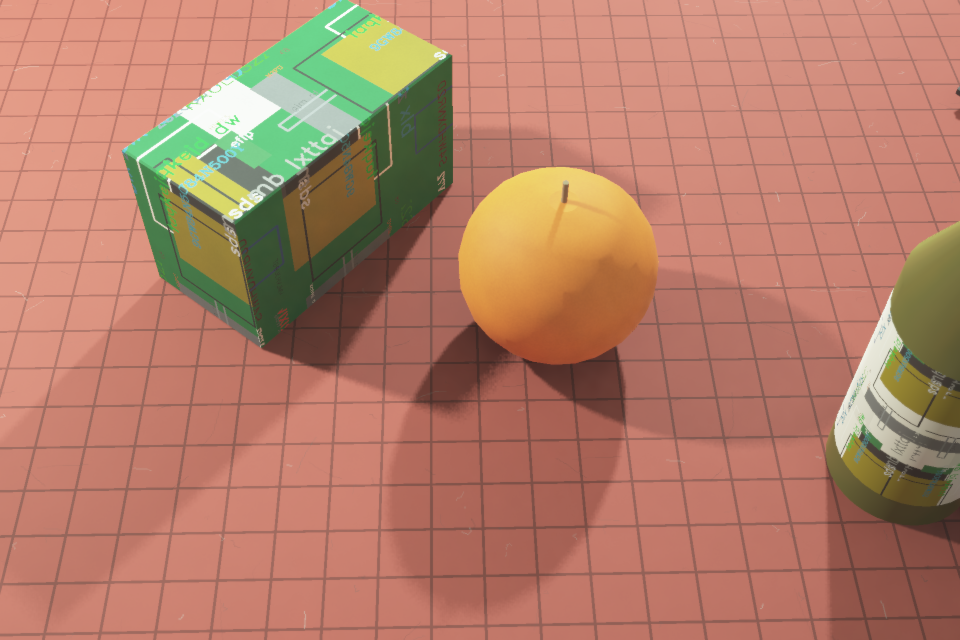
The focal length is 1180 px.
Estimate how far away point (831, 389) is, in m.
0.502
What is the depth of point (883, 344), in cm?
41.5
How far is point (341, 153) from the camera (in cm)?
48.4
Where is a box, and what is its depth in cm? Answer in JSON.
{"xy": [296, 167], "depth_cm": 46.9}
